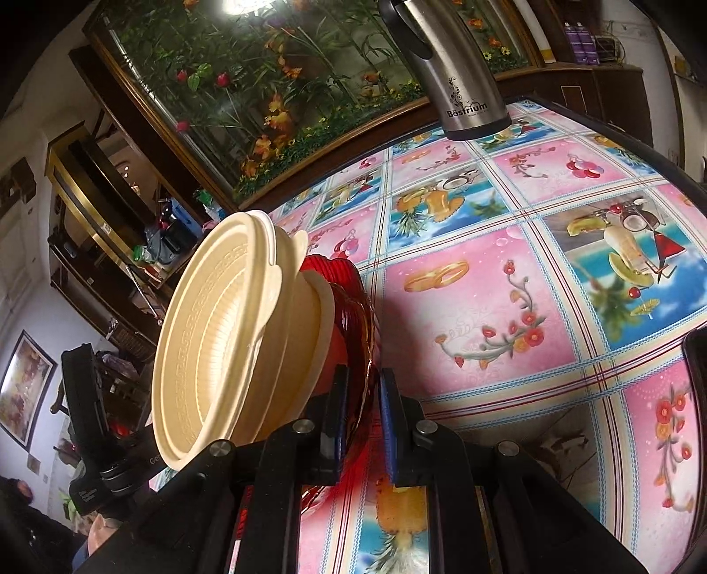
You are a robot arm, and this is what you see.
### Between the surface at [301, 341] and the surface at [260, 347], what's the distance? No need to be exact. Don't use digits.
twenty-two millimetres

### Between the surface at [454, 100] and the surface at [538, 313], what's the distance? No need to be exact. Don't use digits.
three hundred sixty-six millimetres

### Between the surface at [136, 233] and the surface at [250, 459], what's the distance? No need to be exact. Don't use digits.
two thousand four hundred fifty-nine millimetres

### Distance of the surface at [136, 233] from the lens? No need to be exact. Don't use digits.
one thousand six hundred twelve millimetres

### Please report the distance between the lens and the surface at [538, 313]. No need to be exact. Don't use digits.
one hundred forty millimetres

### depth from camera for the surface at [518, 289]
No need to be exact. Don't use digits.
one hundred fifty-nine millimetres

